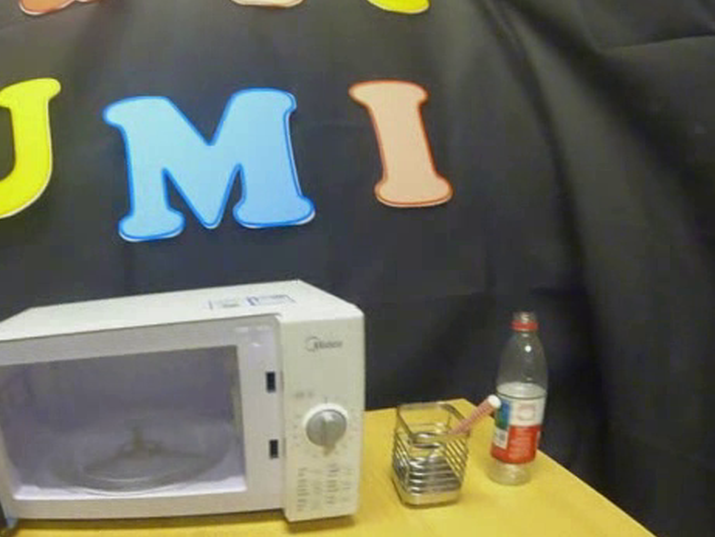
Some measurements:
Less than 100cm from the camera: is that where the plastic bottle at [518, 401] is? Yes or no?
Yes
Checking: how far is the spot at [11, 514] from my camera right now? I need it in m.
0.371m
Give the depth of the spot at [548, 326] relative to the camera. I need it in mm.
920mm
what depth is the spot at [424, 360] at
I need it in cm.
92.8cm
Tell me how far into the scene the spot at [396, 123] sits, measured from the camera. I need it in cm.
95.5cm
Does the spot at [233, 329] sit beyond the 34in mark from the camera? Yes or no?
No
